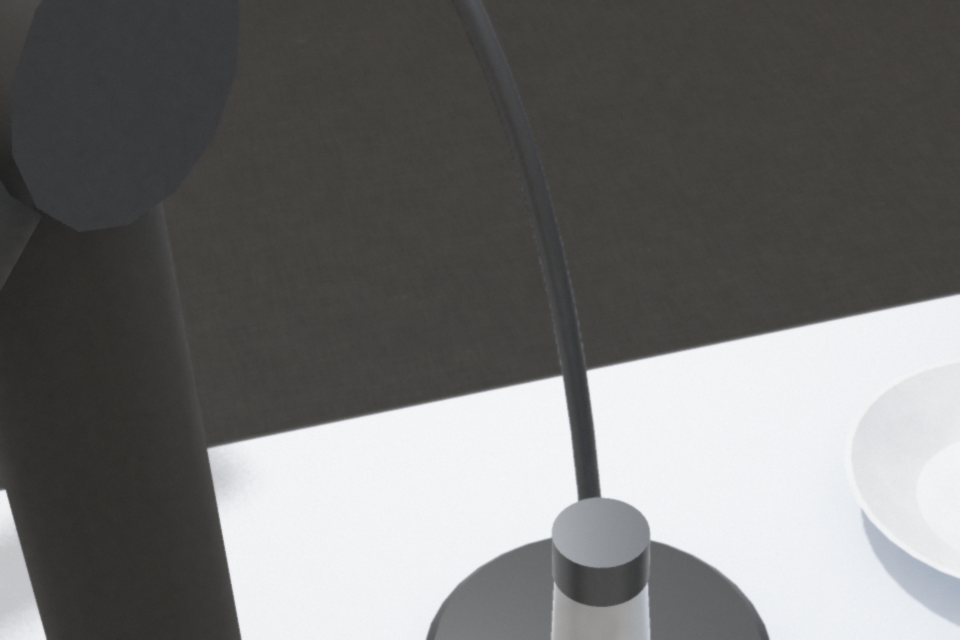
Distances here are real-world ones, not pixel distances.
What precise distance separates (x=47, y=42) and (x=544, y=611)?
1.777ft

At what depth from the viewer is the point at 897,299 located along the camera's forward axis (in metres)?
2.123

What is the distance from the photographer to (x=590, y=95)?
2.444 meters

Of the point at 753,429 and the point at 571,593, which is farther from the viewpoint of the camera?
the point at 753,429

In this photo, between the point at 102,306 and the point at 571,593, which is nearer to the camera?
the point at 102,306

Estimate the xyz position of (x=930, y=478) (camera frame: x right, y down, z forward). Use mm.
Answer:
(211, 74, 960)

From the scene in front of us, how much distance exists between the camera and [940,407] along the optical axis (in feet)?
3.231

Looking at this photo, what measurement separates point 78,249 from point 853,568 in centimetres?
56.4

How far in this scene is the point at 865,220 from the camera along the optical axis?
2.231m

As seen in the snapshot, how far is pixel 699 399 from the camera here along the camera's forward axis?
1016mm

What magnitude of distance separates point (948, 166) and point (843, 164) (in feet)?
0.383

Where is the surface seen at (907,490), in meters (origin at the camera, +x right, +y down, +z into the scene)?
(0.198, 0.079, 0.952)

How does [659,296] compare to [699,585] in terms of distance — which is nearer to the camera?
[699,585]

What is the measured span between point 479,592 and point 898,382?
236 millimetres

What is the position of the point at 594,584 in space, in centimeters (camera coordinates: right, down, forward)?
(3.4, 7.9, 61.6)

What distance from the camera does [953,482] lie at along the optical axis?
95.8cm

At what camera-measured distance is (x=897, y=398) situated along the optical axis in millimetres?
979

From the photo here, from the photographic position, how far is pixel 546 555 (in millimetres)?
911

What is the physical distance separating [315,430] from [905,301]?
48.43 inches

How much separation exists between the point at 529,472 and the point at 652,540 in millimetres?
85

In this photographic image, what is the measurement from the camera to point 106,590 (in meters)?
0.499

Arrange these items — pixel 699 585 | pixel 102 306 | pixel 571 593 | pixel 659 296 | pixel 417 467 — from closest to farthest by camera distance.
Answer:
pixel 102 306, pixel 571 593, pixel 699 585, pixel 417 467, pixel 659 296

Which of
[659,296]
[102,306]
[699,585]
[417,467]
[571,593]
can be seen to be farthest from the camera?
[659,296]
